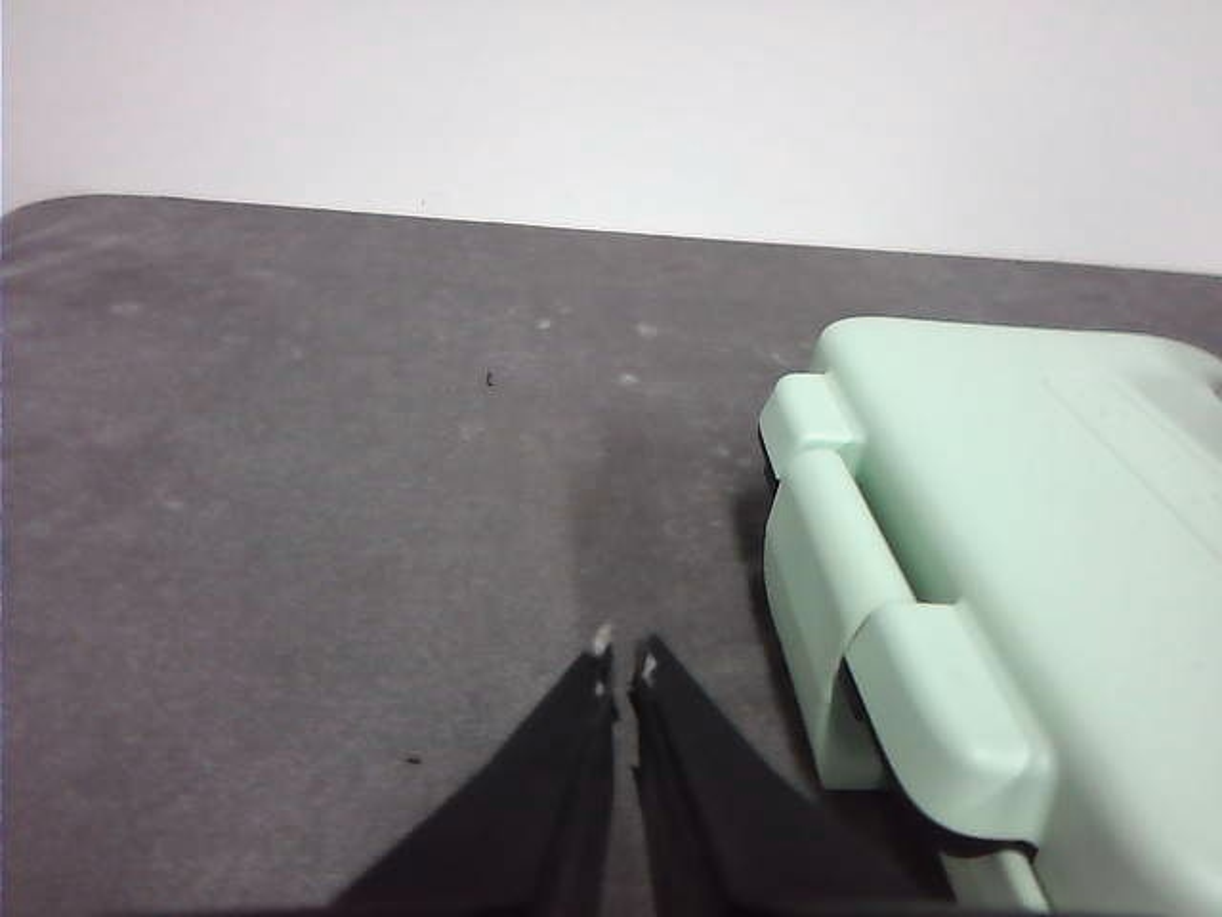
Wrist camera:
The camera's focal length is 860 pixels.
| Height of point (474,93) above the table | 95 millimetres |
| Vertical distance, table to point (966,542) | 87 millimetres |
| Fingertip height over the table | 124 millimetres |
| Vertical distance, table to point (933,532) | 83 millimetres |
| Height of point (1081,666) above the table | 89 millimetres |
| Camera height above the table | 214 millimetres |
